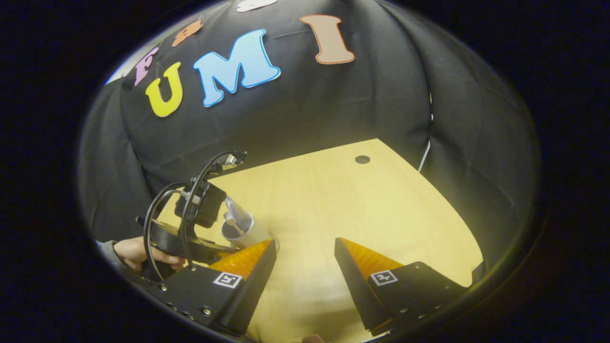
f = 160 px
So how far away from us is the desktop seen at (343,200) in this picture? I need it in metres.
Its depth is about 0.379 metres.

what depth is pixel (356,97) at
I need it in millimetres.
Its depth is about 479 millimetres.

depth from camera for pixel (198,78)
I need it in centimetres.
39.3 centimetres.

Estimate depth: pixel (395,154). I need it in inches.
Somewhere near 19.3 inches.

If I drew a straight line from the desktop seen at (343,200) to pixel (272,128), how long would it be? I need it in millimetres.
approx 393 millimetres

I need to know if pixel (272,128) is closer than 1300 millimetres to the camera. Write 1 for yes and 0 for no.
1

